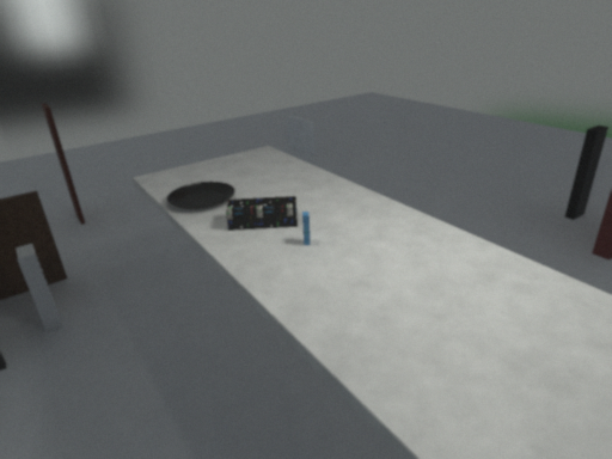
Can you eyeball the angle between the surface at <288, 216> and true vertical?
0 degrees

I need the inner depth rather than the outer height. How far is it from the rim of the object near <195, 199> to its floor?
0.017m

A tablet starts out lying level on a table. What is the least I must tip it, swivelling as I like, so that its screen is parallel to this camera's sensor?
62 degrees

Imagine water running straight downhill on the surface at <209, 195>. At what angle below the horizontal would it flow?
1 degree

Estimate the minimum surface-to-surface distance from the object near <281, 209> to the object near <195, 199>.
0.074m

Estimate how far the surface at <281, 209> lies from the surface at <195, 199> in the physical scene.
0.351m

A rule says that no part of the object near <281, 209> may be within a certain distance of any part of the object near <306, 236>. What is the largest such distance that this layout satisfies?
0.081m

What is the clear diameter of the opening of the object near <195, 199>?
0.197m

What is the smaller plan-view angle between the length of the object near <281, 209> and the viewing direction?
89 degrees

